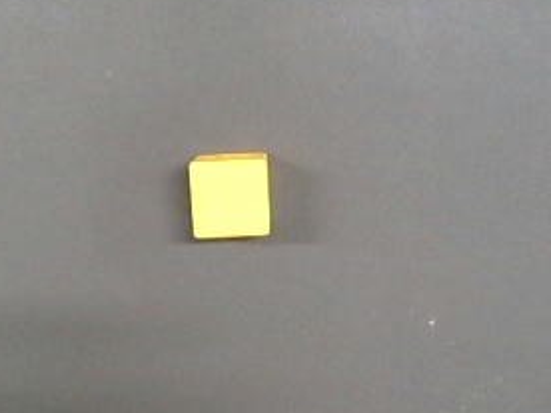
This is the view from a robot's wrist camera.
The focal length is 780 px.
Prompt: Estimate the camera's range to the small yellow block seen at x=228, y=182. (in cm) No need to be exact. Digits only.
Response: 49

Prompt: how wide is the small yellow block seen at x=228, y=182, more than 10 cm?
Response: No

